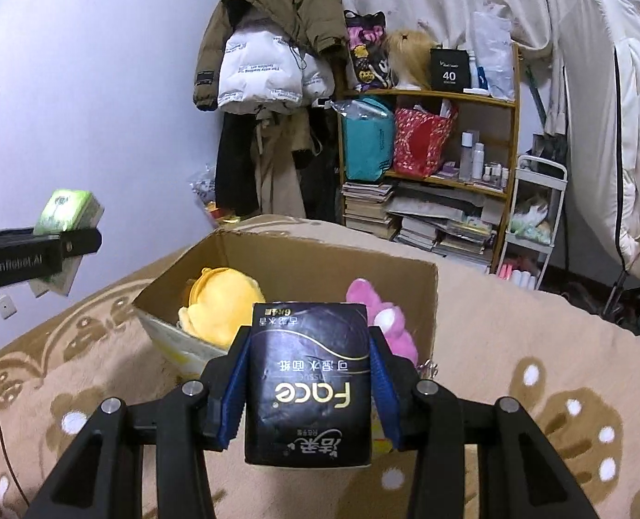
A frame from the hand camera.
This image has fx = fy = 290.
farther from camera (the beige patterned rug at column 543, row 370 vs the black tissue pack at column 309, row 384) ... beige patterned rug
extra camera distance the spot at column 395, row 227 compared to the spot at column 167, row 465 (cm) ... 113.5
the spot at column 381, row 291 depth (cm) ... 28.6
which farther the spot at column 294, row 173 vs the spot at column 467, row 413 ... spot at column 294, row 173
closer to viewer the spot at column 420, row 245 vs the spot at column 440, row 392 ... spot at column 440, row 392
